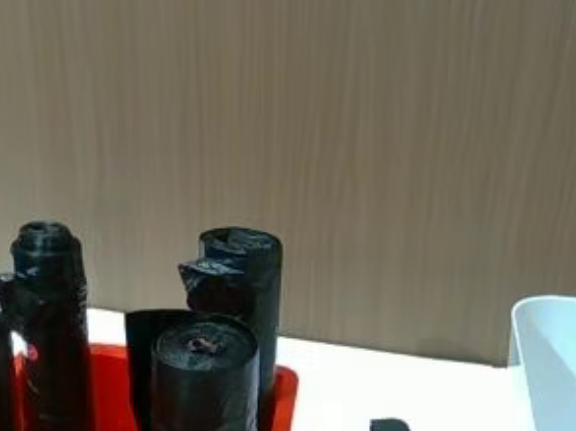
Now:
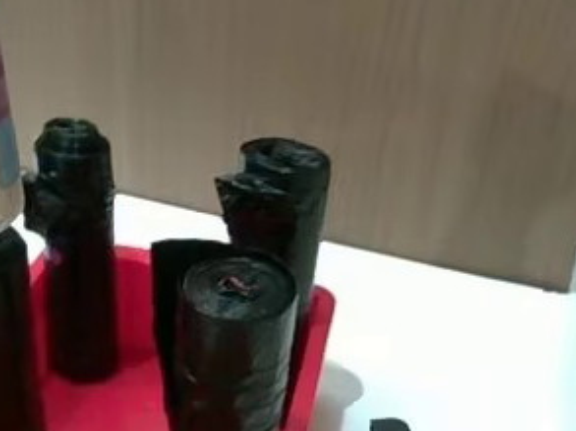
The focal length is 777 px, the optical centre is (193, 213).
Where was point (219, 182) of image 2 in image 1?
[181, 268]
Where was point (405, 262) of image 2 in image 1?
[363, 351]
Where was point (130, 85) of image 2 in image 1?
[94, 202]
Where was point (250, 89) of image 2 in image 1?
[205, 198]
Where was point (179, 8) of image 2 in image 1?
[136, 129]
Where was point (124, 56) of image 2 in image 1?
[87, 175]
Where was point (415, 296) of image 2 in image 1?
[374, 380]
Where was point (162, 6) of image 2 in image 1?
[120, 128]
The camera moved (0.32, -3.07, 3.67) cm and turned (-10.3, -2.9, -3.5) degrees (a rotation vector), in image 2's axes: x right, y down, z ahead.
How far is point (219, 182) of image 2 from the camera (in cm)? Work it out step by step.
Match in image 1: (181, 268)
Lens distortion: small
Corrected for the turn = (181, 268) rotated by (10.3, 2.9, 3.5) degrees = (221, 128)
Disparity in y = 128 − 182 = -54 px
Pixels from centre = 128 − 213 = -85 px
Depth = (focal length × move down − pixels from centre × move ahead) ÷ disparity = (777 × (-3.07) − (-85) × 3.67) ÷ (-54) = (-2385.39 − (-311.95)) ÷ (-54) = -2073.44 ÷ (-54) = 38.4 cm
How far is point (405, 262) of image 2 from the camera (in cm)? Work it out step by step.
Match in image 1: (363, 351)
Lens distortion: small
Corrected for the turn = (363, 351) rotated by (10.3, 2.9, 3.5) degrees = (397, 222)
Disparity in y = 222 − 262 = -40 px
Pixels from centre = 222 − 213 = 9 px
Depth = (focal length × move down − pixels from centre × move ahead) ÷ disparity = (777 × (-3.07) − 9 × 3.67) ÷ (-40) = (-2385.39 − 33.03) ÷ (-40) = -2418.42 ÷ (-40) = 60.5 cm
